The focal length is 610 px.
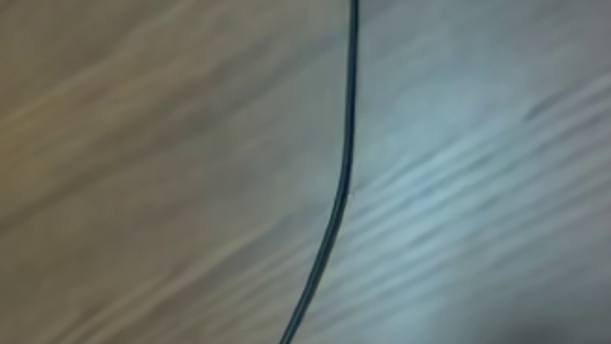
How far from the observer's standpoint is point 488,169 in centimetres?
33.7

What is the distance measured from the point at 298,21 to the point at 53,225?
0.743 feet

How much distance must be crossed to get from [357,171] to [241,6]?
132mm

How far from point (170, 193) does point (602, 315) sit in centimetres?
25.5

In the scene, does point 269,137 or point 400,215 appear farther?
point 269,137

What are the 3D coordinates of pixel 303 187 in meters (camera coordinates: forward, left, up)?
(0.368, 0.002, -0.010)

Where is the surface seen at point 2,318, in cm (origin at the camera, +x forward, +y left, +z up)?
(43.1, 23.0, -11.2)

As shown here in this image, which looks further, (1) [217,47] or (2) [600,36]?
(1) [217,47]

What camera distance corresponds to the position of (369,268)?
1.151ft

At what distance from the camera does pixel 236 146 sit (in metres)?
0.384

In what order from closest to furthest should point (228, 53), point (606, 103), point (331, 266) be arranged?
point (606, 103) → point (331, 266) → point (228, 53)

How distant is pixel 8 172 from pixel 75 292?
111mm

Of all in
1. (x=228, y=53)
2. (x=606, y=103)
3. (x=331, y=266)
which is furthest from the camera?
(x=228, y=53)

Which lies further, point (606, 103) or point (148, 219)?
point (148, 219)

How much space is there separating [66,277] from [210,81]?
17.5 centimetres

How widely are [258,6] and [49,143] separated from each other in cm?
18.5

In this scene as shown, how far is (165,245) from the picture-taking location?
0.393 m

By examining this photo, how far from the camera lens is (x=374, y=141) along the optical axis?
357 millimetres

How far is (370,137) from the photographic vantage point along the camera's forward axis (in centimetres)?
35.8

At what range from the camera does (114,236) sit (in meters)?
0.407

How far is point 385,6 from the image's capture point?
363 millimetres

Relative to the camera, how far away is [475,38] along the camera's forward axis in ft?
1.134

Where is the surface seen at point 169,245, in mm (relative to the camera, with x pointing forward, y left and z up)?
(393, 91, -49)
